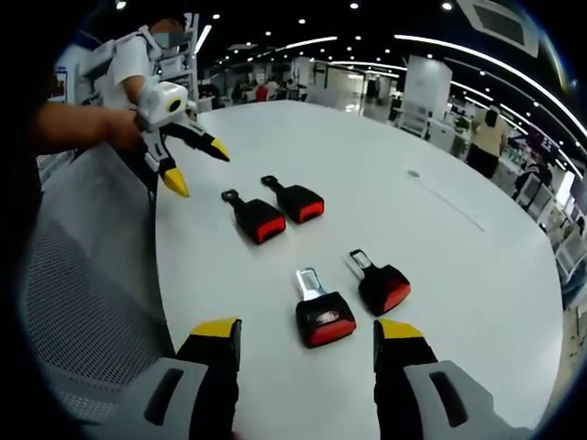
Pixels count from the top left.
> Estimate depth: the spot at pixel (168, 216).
The depth is 11.7 inches.
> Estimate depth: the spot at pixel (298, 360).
The depth is 6.1 inches.
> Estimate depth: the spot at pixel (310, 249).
The depth is 10.2 inches.
